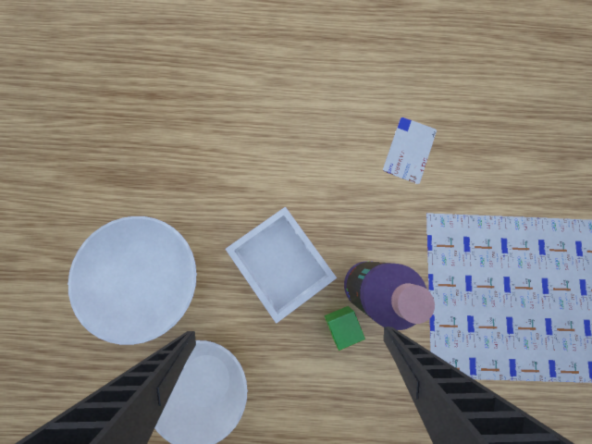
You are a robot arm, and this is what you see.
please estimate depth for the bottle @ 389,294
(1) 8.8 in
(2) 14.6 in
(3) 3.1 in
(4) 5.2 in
1
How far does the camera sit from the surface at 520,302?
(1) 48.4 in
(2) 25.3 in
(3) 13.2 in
3
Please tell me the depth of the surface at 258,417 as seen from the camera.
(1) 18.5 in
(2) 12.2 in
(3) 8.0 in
2
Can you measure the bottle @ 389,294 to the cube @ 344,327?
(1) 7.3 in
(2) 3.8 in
2
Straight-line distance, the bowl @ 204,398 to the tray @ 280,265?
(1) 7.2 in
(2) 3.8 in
1
